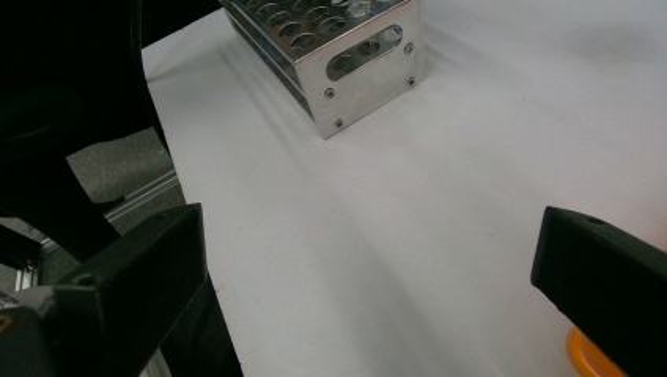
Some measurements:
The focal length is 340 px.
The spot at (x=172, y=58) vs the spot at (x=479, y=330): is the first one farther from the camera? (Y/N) Y
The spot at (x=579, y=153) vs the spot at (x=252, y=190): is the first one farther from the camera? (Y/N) N
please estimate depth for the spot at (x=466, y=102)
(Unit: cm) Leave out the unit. 26.2
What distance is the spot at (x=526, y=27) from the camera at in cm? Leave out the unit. 29.4
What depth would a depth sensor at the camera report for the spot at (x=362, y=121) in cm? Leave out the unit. 27.9
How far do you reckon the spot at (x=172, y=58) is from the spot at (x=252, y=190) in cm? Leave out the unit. 27.5
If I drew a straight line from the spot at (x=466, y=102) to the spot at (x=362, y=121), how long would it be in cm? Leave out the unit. 8.1
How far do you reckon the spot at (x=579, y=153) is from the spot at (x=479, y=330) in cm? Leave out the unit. 13.1
